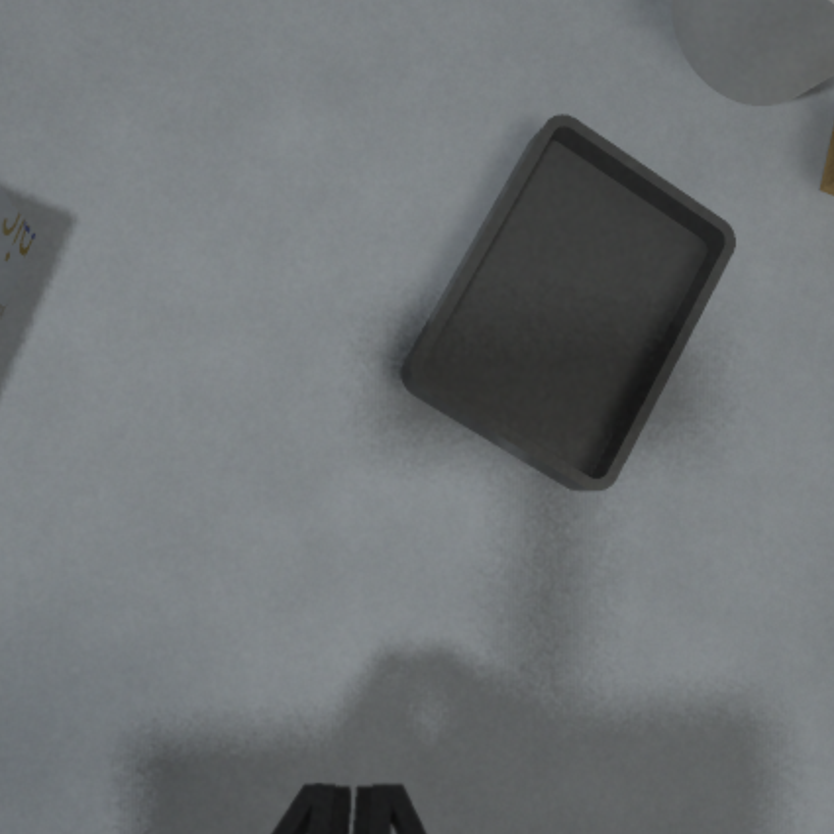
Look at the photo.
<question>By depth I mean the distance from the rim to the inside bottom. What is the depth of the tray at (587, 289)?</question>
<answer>0.9 centimetres</answer>
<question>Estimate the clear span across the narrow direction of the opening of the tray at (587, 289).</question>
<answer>5.5 centimetres</answer>
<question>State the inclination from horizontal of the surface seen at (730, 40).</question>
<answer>87°</answer>
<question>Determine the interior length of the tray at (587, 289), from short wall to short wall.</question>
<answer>7.5 centimetres</answer>
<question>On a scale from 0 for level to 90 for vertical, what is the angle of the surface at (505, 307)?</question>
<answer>0°</answer>
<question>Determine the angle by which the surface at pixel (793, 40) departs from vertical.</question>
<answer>1°</answer>
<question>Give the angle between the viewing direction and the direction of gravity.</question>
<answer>14°</answer>
